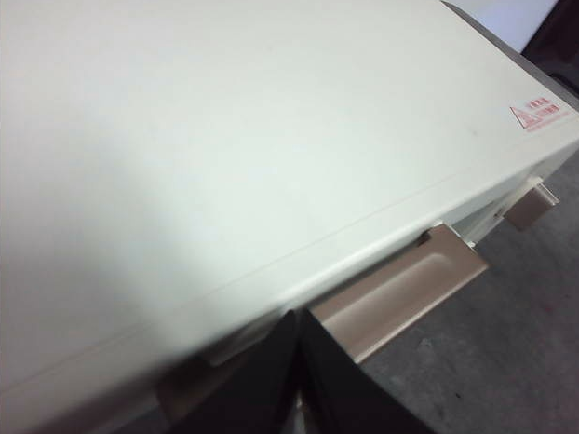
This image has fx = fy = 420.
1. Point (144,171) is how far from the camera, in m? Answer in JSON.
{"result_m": 0.15}
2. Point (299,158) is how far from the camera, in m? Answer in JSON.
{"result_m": 0.17}
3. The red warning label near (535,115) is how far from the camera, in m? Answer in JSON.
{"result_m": 0.24}
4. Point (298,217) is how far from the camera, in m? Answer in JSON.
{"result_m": 0.15}
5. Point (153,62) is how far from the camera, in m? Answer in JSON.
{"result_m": 0.18}
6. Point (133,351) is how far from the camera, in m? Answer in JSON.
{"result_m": 0.11}
